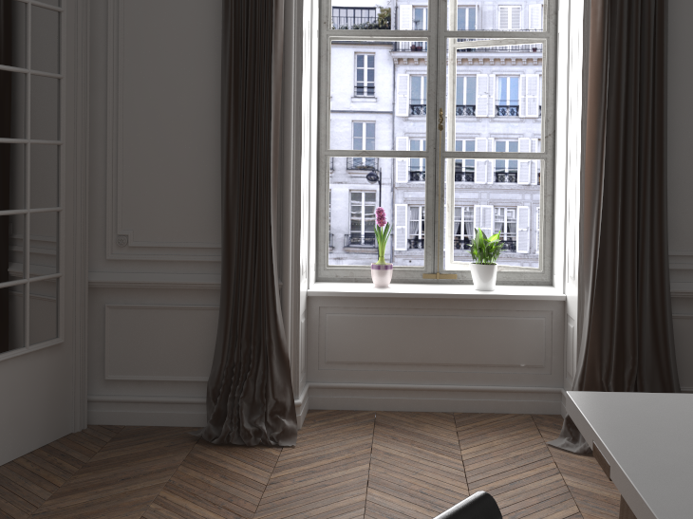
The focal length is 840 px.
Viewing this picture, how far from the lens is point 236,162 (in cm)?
440

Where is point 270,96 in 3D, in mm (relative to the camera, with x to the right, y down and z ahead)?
(-400, -852, 4344)

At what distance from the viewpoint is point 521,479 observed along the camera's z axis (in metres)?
3.88

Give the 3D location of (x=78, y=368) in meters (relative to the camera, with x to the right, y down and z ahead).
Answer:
(-1.40, 0.56, 4.51)

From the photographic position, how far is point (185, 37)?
4.43 m

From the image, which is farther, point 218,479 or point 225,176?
point 225,176

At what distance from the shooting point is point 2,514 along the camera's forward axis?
3.52 meters

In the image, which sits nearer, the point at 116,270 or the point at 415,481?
the point at 415,481

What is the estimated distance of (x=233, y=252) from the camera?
4.43m

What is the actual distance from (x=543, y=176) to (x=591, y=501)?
7.23ft

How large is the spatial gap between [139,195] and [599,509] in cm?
275

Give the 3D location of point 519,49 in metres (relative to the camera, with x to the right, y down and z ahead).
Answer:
(1.63, -1.98, 7.72)

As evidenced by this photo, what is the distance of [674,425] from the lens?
220cm

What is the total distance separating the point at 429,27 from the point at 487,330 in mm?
1848

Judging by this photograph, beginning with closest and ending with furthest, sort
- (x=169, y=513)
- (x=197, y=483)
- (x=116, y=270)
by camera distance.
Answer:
(x=169, y=513)
(x=197, y=483)
(x=116, y=270)

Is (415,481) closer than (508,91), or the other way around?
(415,481)

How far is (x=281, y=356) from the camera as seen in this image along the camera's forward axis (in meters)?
4.48

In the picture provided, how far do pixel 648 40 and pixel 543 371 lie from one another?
6.37ft

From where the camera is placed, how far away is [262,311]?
442 cm

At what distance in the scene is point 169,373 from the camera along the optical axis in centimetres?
464

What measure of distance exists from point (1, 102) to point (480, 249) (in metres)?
2.66

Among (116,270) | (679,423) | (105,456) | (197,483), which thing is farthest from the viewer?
(116,270)

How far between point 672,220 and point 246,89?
7.74ft
